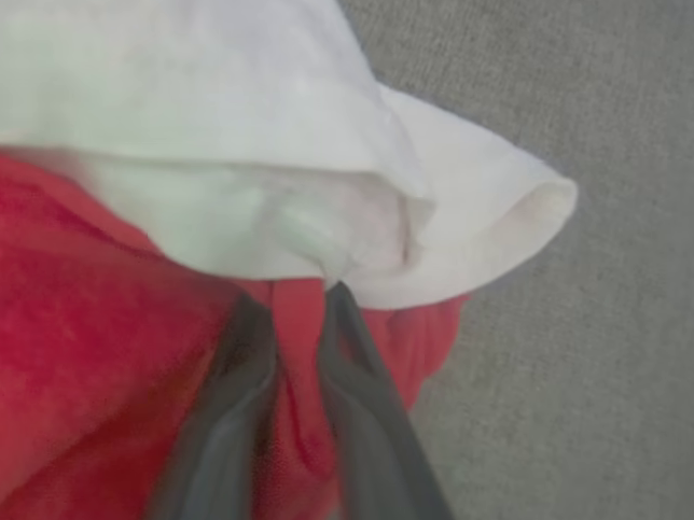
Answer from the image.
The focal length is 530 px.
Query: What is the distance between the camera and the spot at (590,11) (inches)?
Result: 6.3 in
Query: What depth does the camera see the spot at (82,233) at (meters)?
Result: 0.097 m
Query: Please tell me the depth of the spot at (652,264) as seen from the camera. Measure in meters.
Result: 0.152 m
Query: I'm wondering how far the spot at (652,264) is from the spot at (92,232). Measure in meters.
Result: 0.144 m
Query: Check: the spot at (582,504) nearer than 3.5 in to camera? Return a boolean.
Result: false
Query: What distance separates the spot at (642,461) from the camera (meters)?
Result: 0.140 m
